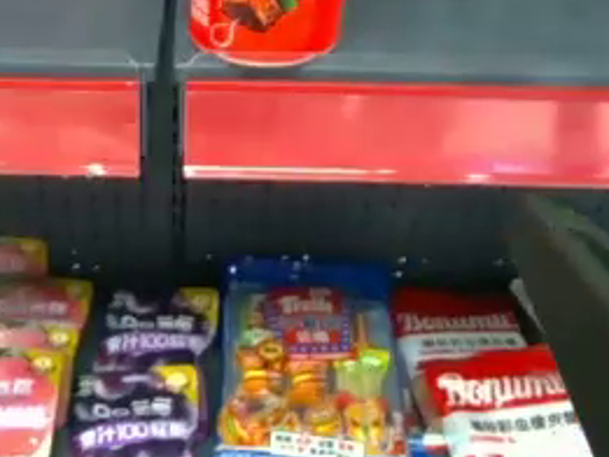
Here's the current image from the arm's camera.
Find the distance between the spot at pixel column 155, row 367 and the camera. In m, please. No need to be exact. It's about 0.67 metres away.
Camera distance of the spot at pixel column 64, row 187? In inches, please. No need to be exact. The spot at pixel column 64, row 187 sits about 27 inches away.
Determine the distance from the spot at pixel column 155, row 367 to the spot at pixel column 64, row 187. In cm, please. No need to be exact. Somewhere around 19 centimetres.
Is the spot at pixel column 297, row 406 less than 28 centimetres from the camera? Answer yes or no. no
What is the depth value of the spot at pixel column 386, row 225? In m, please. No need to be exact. The depth is 0.77 metres.
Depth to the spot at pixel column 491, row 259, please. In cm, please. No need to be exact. It's roughly 81 centimetres from the lens.
